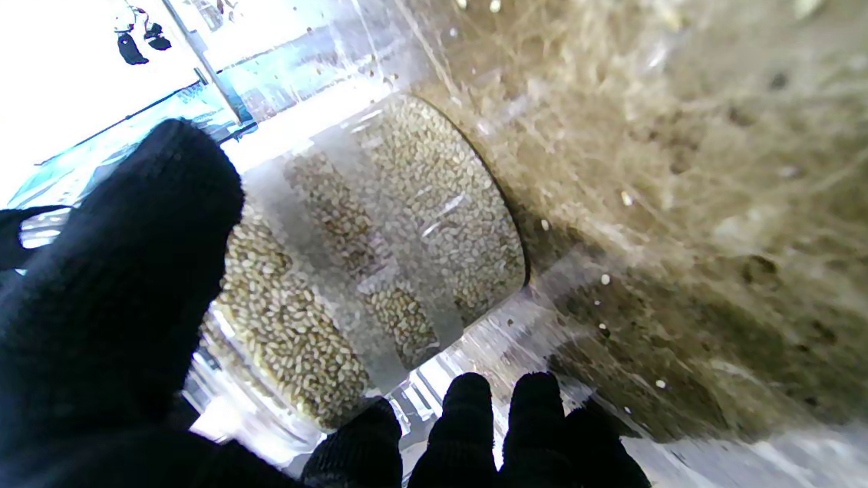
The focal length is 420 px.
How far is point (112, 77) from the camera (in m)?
2.124
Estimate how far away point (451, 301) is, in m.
0.114
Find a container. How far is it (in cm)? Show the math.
Pixel: (375, 253)
Edges: (208, 354), (485, 169)
Apparent size = sqrt((485 - 208)^2 + (354 - 169)^2) = 333 px
Real size: about 8.2 cm
Distance from the camera = focal length * real size / apparent size = 420 * 8.2 / 333 = 10.3 cm
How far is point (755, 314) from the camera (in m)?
0.068
